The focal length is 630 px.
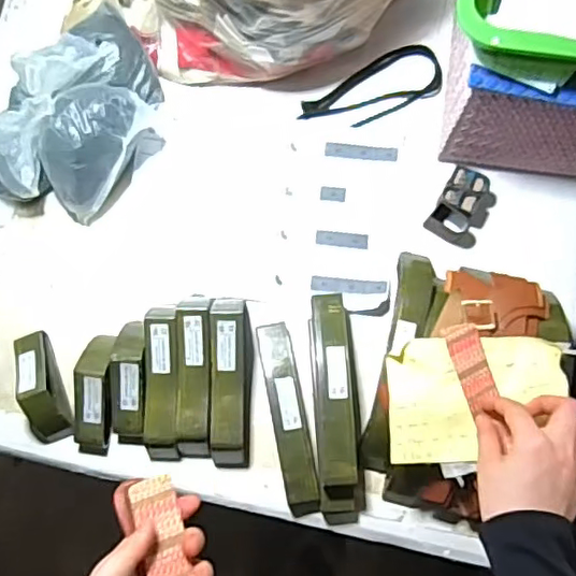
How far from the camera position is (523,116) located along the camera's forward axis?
601 millimetres

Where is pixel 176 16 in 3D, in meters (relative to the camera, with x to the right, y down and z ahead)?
(-0.118, -0.284, 0.667)

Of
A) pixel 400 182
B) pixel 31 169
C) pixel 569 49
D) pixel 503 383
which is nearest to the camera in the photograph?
pixel 569 49

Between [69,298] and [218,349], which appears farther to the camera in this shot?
[69,298]

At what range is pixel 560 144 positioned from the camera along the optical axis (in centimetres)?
64.0

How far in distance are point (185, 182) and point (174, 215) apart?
0.04 meters

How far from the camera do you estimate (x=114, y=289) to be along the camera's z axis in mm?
674

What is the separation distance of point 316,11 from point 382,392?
0.36m

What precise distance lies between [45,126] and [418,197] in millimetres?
392

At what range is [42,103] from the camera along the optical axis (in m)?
0.62

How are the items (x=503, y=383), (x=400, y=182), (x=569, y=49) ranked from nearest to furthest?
(x=569, y=49) < (x=503, y=383) < (x=400, y=182)

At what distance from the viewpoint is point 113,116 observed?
2.055ft

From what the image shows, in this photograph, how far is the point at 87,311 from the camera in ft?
2.18

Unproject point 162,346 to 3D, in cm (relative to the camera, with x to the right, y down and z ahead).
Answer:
(-12.3, 5.8, 60.5)

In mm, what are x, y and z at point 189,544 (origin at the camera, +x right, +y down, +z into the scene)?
(-64, 165, 393)

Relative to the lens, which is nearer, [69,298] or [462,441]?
[462,441]

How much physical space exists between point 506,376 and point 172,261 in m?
0.35

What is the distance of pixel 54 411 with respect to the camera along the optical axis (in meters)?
0.61

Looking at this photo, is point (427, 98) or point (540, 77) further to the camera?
point (427, 98)

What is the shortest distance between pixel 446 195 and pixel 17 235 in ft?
1.51

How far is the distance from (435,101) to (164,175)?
30.9 cm

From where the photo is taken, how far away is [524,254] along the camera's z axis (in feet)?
2.24

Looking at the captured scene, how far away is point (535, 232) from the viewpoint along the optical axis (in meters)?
0.69
